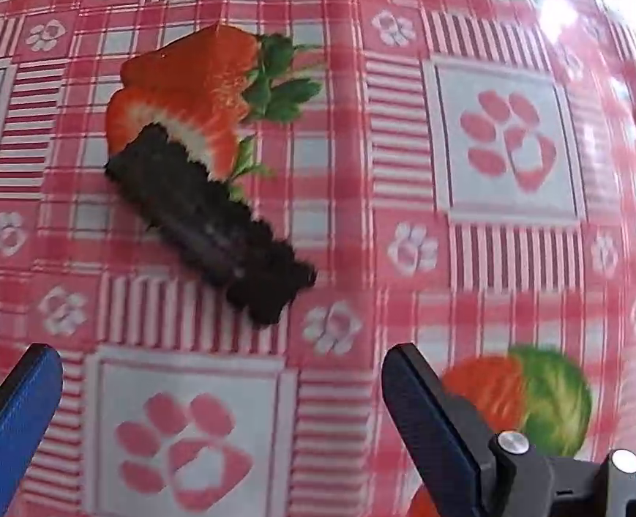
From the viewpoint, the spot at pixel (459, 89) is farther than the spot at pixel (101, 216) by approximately 2.3 centimeters.
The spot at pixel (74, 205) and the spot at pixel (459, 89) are 16.2 centimeters apart.
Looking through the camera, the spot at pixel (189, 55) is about 16.3 centimeters away.
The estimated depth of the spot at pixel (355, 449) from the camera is 15.0 centimeters.
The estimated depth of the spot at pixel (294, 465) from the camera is 14.7 centimeters.
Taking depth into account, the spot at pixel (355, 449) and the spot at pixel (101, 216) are 12.5 centimeters apart.
